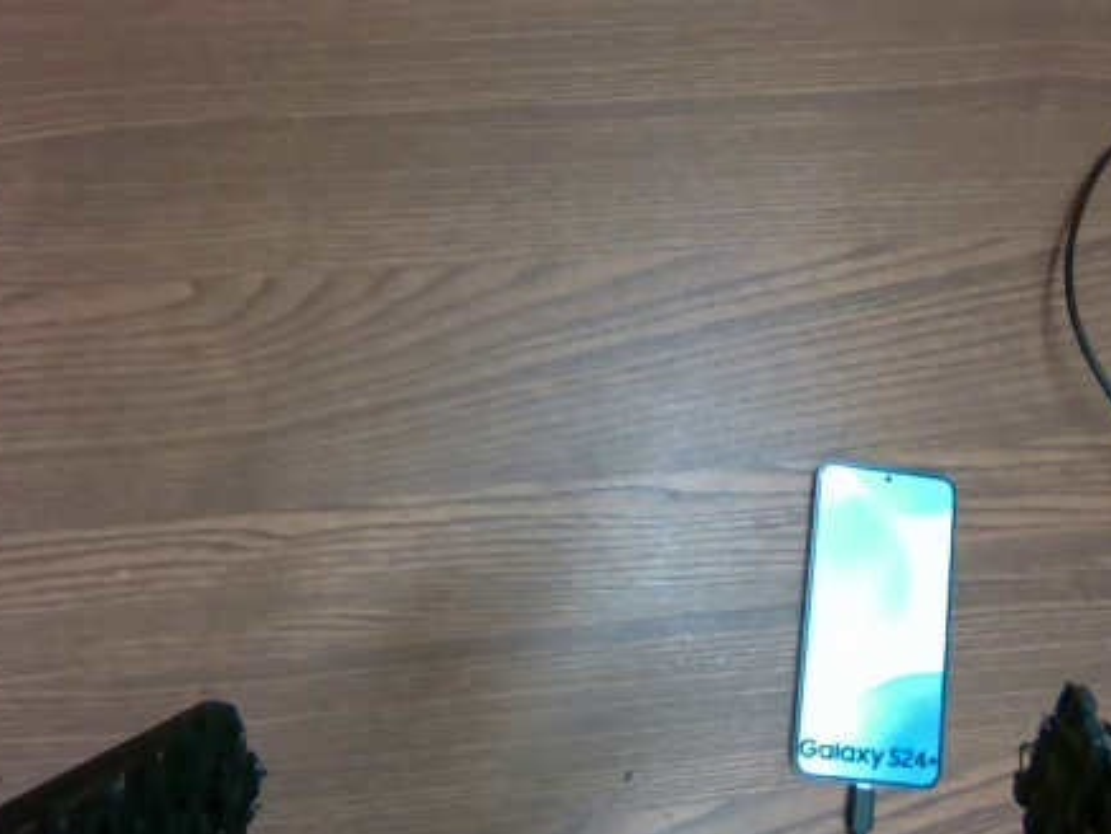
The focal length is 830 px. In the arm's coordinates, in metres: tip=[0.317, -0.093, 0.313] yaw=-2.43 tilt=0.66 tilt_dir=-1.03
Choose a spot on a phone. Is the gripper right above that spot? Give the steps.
Phone: pixel (870, 708)
Where the gripper would land: (570, 650)
Error right in the picture ~ 0.149 m
Error up in the picture ~ -0.028 m
Picture right, in the arm's axes = (cos(yaw), sin(yaw)) = (cos(-2.43), sin(-2.43)) = (-0.757, -0.653)
Picture up, in the arm's axes = (-sin(yaw), cos(yaw)) = (0.653, -0.757)
Move = error right * picture right + error up * picture up = 0.149 * (-0.757, -0.653) + (-0.028) * (0.653, -0.757) = (-0.131, -0.076) m
Goal = tip + move = (0.317, -0.093) + (-0.131, -0.076) = (0.186, -0.169) m
Distance to move = sqrt((-0.131)**2 + (-0.076)**2) = 0.151 m
Lined up (within 0.02 m)? 0.151 >= 0.02, so no
